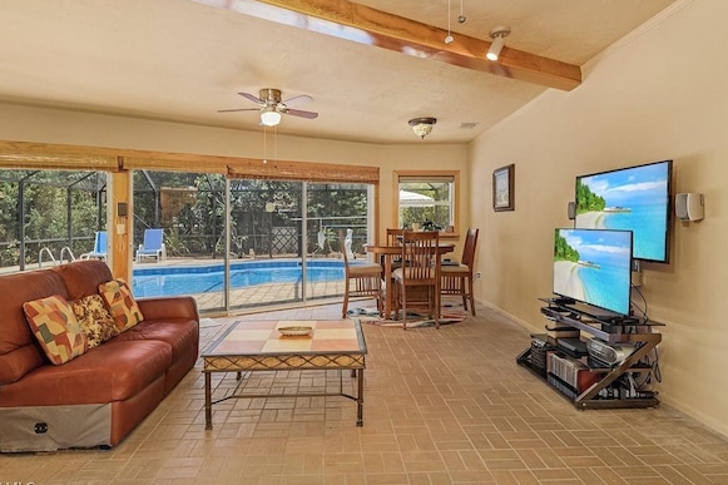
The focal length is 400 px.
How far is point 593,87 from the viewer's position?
3.35 metres

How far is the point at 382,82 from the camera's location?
3719 millimetres

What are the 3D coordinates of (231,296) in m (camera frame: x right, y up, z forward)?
(-1.87, -0.75, 5.63)

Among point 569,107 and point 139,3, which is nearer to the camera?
point 139,3

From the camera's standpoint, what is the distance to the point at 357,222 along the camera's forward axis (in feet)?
21.6

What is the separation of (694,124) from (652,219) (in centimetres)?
59

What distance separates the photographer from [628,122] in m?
2.96

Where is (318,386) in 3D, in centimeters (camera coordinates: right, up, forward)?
(-34, -106, 299)

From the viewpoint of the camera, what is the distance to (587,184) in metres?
3.20

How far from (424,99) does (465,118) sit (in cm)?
98

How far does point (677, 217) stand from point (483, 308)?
335 centimetres

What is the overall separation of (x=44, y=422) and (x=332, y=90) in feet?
11.0

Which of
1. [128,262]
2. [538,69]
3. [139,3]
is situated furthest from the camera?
[128,262]

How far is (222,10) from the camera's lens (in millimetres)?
2448

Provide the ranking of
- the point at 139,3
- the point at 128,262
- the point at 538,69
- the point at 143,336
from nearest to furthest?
the point at 139,3, the point at 143,336, the point at 538,69, the point at 128,262

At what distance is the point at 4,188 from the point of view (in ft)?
14.3

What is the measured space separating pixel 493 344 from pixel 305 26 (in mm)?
3257

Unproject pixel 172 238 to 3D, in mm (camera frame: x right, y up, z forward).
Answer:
(-2634, 53, 5470)

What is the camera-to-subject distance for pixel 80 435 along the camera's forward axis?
206 cm

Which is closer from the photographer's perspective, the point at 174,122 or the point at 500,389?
the point at 500,389

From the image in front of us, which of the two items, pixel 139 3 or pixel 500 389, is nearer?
pixel 139 3

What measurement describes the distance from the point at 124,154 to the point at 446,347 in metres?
4.20

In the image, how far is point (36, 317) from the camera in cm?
215
